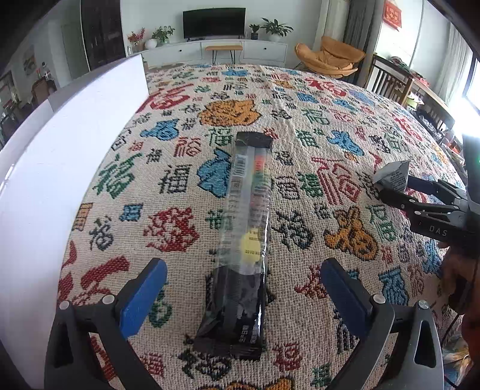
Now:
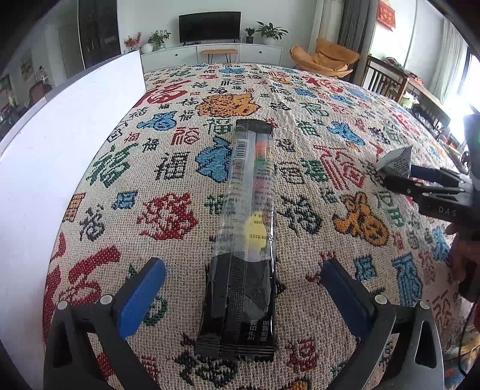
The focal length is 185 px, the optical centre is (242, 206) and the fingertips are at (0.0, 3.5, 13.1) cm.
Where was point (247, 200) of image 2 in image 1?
[244, 216]
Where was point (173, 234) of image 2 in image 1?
[177, 247]
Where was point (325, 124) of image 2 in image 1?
[325, 133]
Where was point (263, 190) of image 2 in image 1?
[259, 207]
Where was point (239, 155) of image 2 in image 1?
[238, 172]
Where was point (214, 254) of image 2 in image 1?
[214, 266]
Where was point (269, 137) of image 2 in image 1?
[268, 151]
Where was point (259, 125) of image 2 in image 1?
[259, 138]
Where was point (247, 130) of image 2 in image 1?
[247, 145]
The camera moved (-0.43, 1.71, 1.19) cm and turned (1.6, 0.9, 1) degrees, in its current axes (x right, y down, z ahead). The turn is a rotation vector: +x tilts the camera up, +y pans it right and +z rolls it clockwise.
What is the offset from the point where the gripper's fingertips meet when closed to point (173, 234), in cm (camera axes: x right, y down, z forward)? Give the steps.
In image 1: (177, 247)
Lens distortion: small
With the camera's turn undone = (177, 247) rotated by (-1.6, -0.9, -1) degrees = (174, 254)
Parallax in y = 254 - 234 = 20 px
Pixels from centre = 254 - 206 = 48 px
Depth = (focal length × move down - pixels from centre × move ahead) / parallax = (185 × 1.71 - 48 × 1.19) / 20 = (316.35 - 57.12) / 20 = 259.23 / 20 = 13.0 cm
Right of the camera ≈ -5.1 cm
Down from the camera ≈ 2.1 cm
From the fingertips = (right, down, depth) - fingertips = (-5.1, 2.1, 13.0) - (0.0, 3.5, 13.1) = (-5.1, -1.4, -0.1) cm
Between the fingers? no
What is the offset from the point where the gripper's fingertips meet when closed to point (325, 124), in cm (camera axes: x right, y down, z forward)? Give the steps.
In image 1: (325, 133)
Lens distortion: too large to triangulate
Estimated depth ≈ 23.3 cm
Right of the camera ≈ 12.2 cm
Down from the camera ≈ -12.1 cm
From the fingertips = (right, down, depth) - fingertips = (12.2, -12.1, 23.3) - (0.0, 3.5, 13.1) = (12.2, -15.6, 10.2) cm
Between the fingers? no
